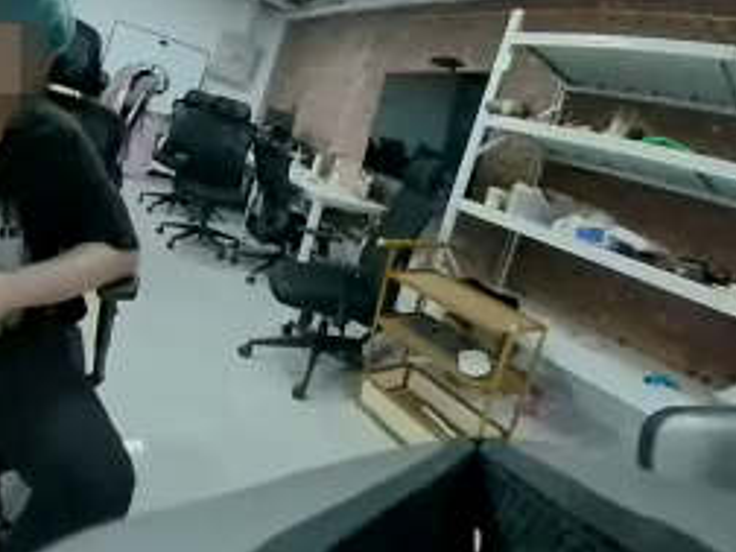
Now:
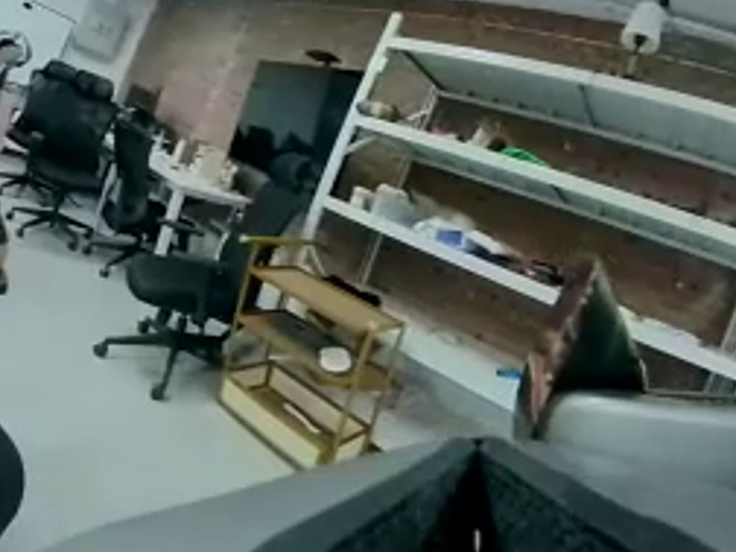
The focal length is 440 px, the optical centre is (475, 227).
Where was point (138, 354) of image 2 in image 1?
[281, 355]
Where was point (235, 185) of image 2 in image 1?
[371, 194]
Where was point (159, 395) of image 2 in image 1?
[300, 395]
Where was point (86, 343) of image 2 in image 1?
[231, 344]
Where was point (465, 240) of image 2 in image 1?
[607, 238]
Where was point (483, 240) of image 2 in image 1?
[626, 237]
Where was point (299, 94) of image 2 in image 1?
[428, 103]
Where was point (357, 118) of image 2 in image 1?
[487, 118]
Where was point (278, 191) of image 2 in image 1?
[413, 196]
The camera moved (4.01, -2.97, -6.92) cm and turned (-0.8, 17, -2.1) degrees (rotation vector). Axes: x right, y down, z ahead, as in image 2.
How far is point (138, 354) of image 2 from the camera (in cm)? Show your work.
Same point in image 1: (281, 355)
Lens distortion: too large to triangulate
Depth ≈ 177.0 cm
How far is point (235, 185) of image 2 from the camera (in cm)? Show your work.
Same point in image 1: (371, 194)
Lens distortion: too large to triangulate
Depth ≈ 308.2 cm
